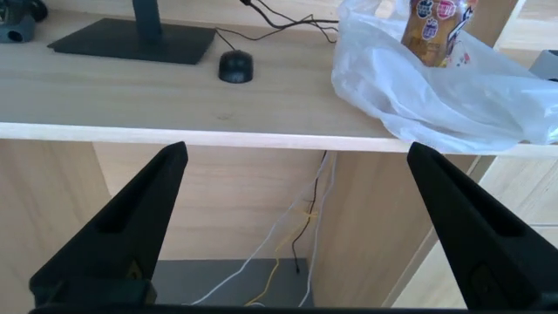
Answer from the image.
Operator: Tell me the distance from the camera to the white plastic shopping bag. [millimetres] Use a full sentence.
Robot: The white plastic shopping bag appears at a camera distance of 273 millimetres.
Operator: Measure the width of the black mouse from the image. [millimetres] Use a full sentence.
Robot: A grasp on the black mouse requires a jaw opening of about 49 millimetres.
Operator: Say the depth of the black mouse. [millimetres] Use a full sentence.
Robot: The black mouse has a depth from the camera of 411 millimetres.
Operator: So how far away from us is the purple cap in this picture, in millimetres? Use a full sentence.
Robot: The depth of the purple cap is 307 millimetres.
